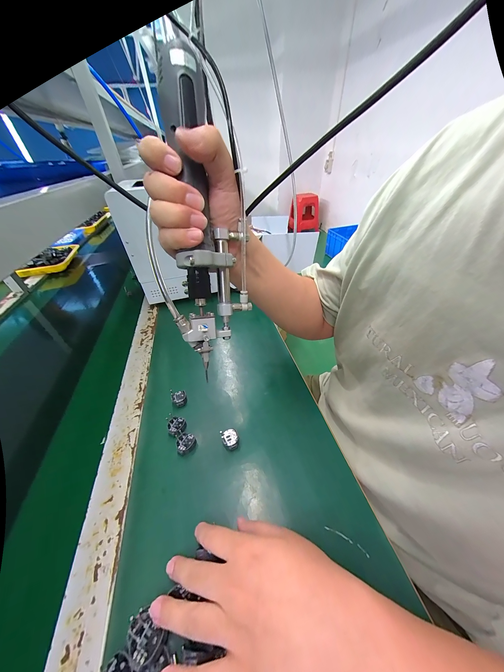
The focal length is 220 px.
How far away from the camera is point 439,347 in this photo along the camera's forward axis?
200 millimetres

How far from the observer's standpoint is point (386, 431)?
26.6cm

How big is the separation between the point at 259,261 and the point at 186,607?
347mm

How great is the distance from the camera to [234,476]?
0.966 ft

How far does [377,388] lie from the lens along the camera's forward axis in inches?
10.95

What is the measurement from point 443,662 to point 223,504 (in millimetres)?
208

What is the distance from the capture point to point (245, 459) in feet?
1.016

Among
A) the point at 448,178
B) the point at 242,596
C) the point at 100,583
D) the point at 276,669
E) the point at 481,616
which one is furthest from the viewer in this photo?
the point at 481,616

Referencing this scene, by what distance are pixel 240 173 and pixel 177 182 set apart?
5.6 centimetres

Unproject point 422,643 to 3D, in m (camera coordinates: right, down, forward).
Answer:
(0.108, 0.195, 0.137)

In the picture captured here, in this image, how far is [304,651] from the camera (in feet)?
0.460

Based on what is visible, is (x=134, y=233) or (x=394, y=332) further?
(x=134, y=233)

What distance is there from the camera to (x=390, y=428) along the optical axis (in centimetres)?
26.1

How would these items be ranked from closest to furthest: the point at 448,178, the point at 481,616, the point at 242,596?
1. the point at 242,596
2. the point at 448,178
3. the point at 481,616

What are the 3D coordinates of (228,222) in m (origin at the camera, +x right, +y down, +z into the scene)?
(-0.023, -0.113, 0.214)

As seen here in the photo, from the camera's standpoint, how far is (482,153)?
0.572 ft

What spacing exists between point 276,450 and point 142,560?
0.192 metres

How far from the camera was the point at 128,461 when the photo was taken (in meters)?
0.314

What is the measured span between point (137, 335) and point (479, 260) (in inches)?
22.99

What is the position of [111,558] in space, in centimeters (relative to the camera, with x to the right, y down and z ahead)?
(-15.6, 24.7, 24.0)

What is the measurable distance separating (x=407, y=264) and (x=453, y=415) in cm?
15.0

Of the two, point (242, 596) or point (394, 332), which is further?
point (394, 332)
